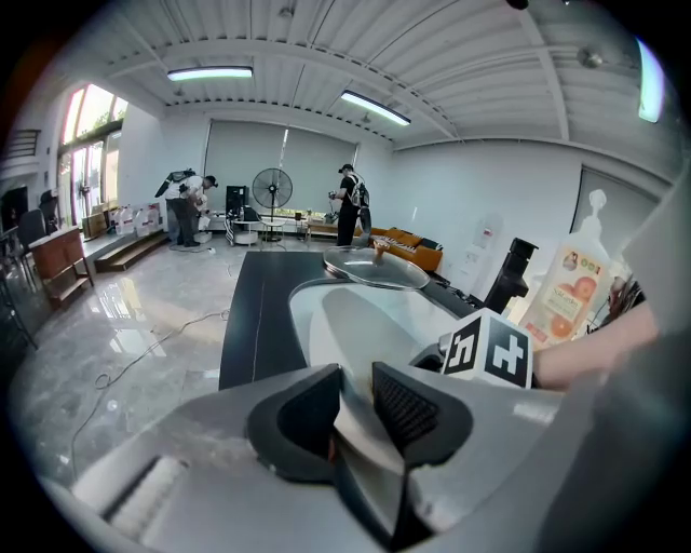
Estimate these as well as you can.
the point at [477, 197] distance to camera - 1.97 meters.
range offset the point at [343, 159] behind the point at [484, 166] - 1.46 meters.
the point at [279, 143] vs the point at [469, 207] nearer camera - The point at [469, 207].
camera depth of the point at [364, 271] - 0.37 meters.
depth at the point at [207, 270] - 1.59 meters.
